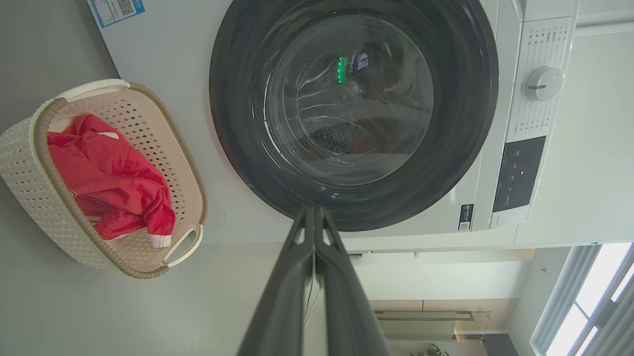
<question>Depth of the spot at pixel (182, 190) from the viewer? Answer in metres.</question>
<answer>Close to 0.431 metres.</answer>
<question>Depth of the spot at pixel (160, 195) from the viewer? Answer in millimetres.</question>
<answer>Maybe 377 millimetres.</answer>
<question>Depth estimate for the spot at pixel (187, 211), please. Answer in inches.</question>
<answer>The depth is 17.1 inches.</answer>
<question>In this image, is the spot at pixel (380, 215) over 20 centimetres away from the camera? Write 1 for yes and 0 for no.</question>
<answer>1</answer>
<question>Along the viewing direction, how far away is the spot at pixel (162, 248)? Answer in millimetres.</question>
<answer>Its depth is about 383 millimetres.</answer>
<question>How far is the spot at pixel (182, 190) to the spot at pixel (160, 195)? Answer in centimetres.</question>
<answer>Approximately 5.4 centimetres.</answer>
